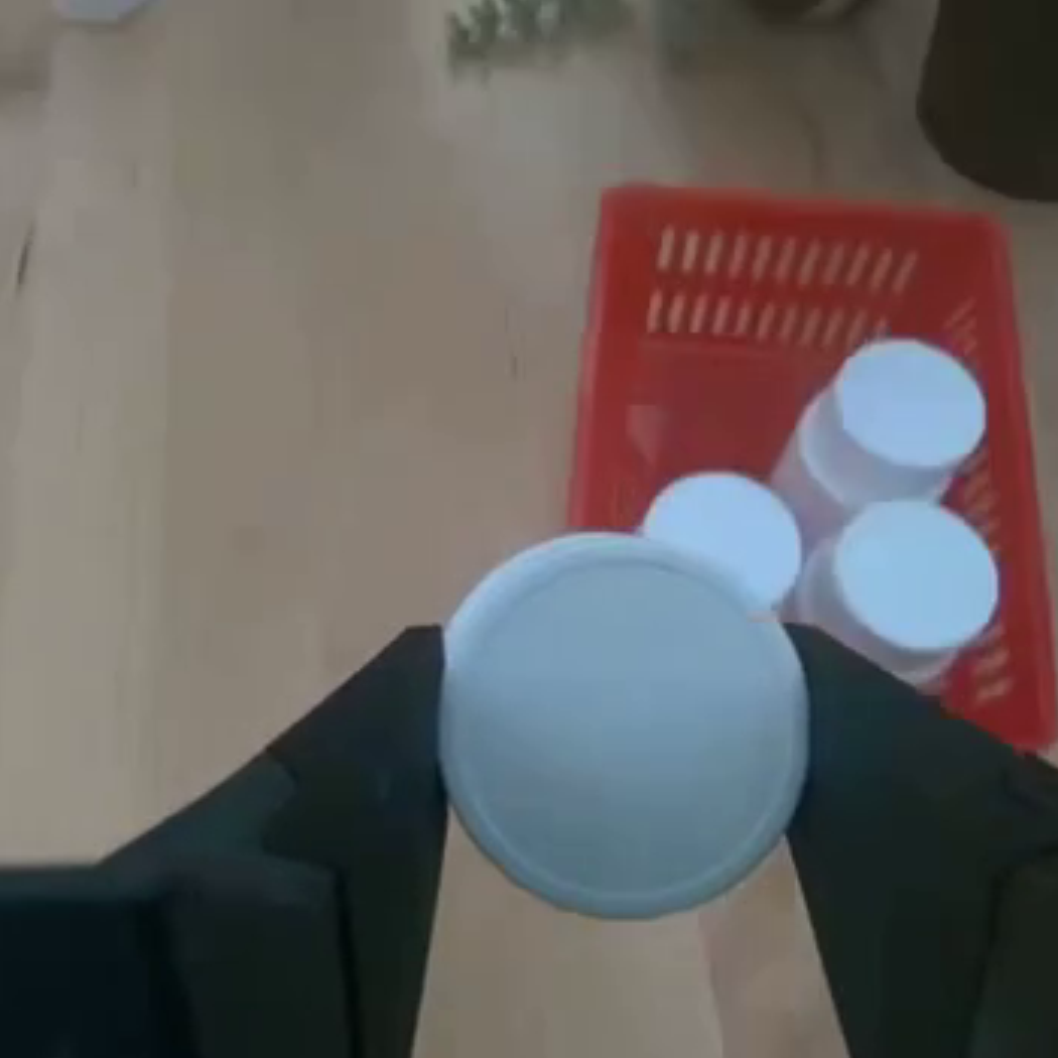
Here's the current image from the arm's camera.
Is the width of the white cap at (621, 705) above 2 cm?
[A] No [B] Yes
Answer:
[B]
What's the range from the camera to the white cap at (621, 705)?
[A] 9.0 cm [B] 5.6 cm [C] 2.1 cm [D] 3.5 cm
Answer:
[A]
